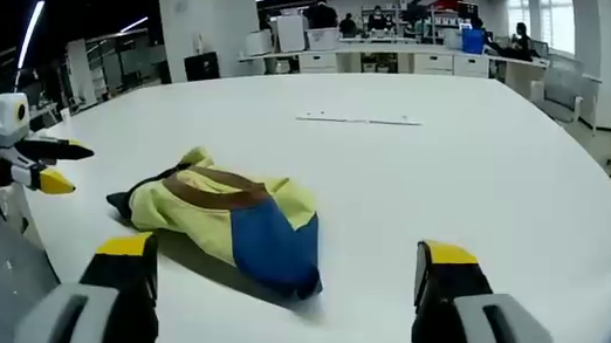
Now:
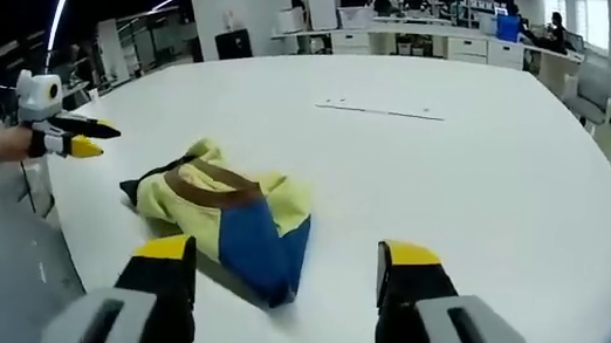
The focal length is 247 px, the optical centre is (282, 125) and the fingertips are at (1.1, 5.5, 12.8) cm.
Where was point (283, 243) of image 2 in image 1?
[298, 238]
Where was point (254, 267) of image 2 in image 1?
[271, 264]
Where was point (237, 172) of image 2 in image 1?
[239, 174]
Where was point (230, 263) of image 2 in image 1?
[244, 262]
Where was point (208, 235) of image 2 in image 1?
[219, 236]
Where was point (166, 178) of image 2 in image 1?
[165, 184]
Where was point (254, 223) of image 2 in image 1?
[265, 221]
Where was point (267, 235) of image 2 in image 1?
[280, 232]
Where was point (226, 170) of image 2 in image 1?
[229, 173]
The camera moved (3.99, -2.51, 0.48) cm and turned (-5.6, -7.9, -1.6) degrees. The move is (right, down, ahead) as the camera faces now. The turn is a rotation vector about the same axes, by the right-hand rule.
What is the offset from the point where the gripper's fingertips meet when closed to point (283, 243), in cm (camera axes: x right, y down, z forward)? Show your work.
In image 1: (298, 238)
Lens distortion: small
With the camera's turn undone = (298, 238) rotated by (5.6, 7.9, 1.6) degrees = (329, 212)
Shift in x = 329 - 283 = 46 px
Pixels from centre = 329 - 282 = 47 px
Depth = (focal length * move right - pixels from centre * move ahead) / shift = (247 * 3.99 - 47 * 0.48) / 46 = (985.53 - 22.56) / 46 = 962.97 / 46 = 20.9 cm
Right of the camera ≈ 0.1 cm
Down from the camera ≈ 10.9 cm
From the fingertips = (right, down, depth) - fingertips = (0.1, 10.9, 20.9) - (1.1, 5.5, 12.8) = (-1.0, 5.4, 8.1) cm
If I closed now, would that point be between the fingertips? no
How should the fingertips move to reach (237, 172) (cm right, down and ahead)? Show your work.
In image 1: (239, 174)
Lens distortion: small
With the camera's turn undone = (239, 174) rotated by (5.6, 7.9, 1.6) degrees = (273, 148)
Shift in x = 273 - 237 = 36 px
Pixels from centre = 273 - 282 = -9 px
Depth = (focal length * move right - pixels from centre * move ahead) / shift = (247 * 3.99 - (-9) * 0.48) / 36 = (985.53 - (-4.32)) / 36 = 989.85 / 36 = 27.5 cm
Right of the camera ≈ -5.1 cm
Down from the camera ≈ 5.4 cm
From the fingertips = (right, down, depth) - fingertips = (-5.1, 5.4, 27.5) - (1.1, 5.5, 12.8) = (-6.2, -0.1, 14.7) cm
If I closed now, would that point be between the fingertips? no
